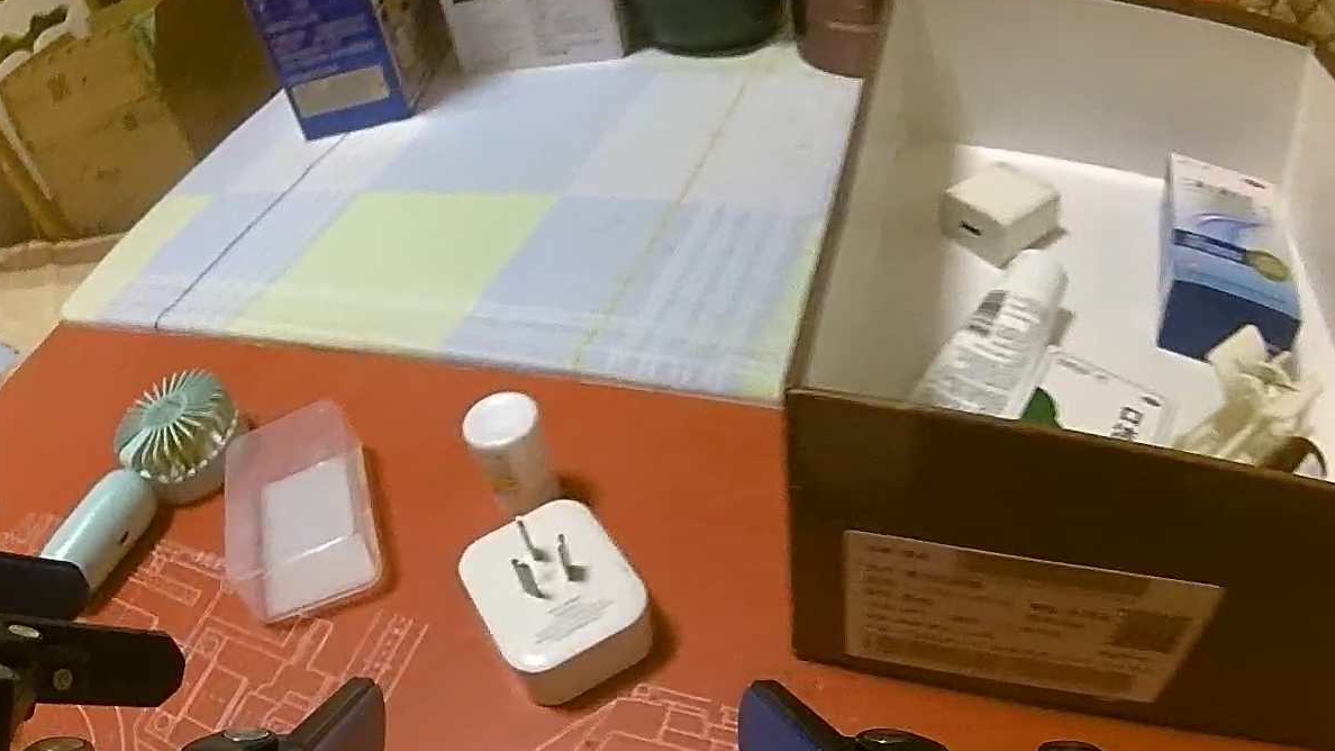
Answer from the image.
**Is the white plug charger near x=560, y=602 narrower than 3 cm or not? Format: JSON**
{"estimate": false}

**When the white plug charger is moved to the small bottle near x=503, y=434, is the motion up or down in the image? Format: JSON**
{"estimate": "up"}

